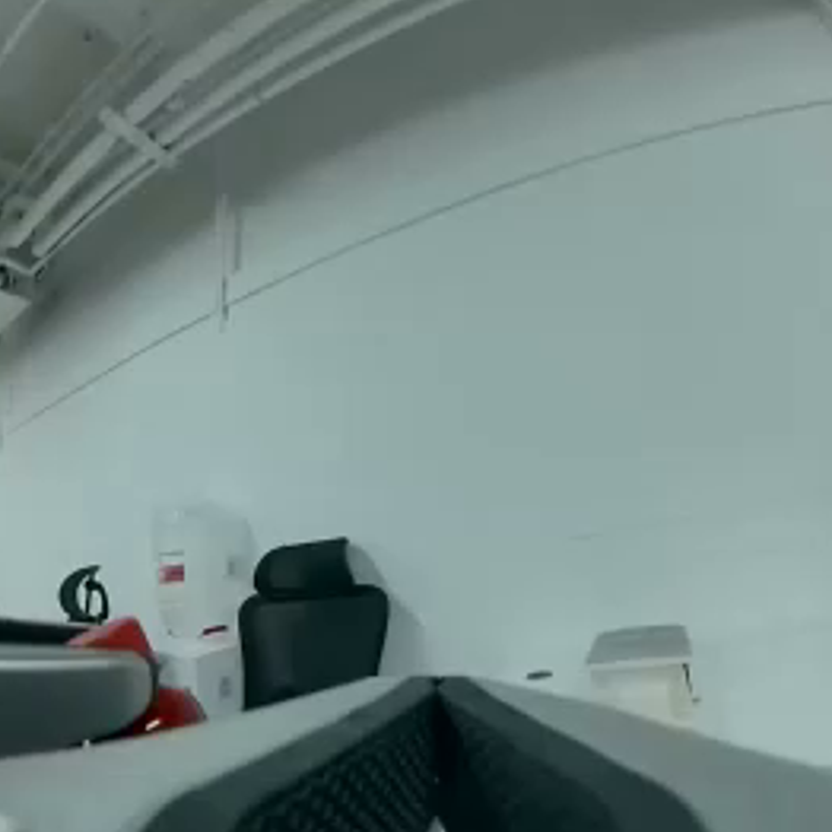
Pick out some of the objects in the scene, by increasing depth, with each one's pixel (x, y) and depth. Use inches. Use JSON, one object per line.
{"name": "white box", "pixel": [643, 671], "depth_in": 29.9}
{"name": "black office chair", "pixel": [84, 598], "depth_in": 50.7}
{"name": "black office chair", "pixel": [309, 624], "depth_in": 52.0}
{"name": "white box", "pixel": [211, 671], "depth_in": 52.2}

